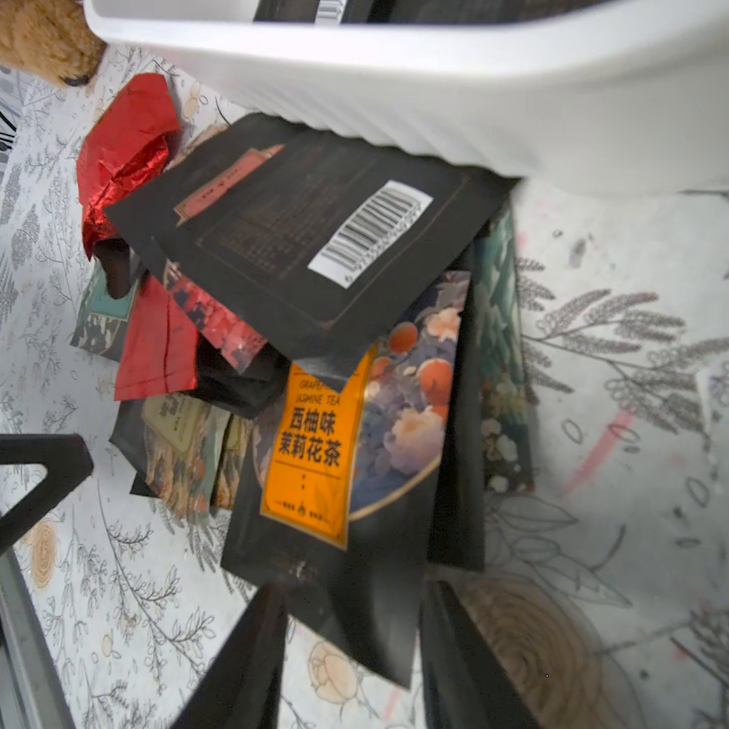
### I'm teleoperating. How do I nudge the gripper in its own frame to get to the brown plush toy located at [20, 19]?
23.1 cm to the left, 15.2 cm up, 29.5 cm forward

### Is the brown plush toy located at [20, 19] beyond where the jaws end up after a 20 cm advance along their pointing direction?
yep

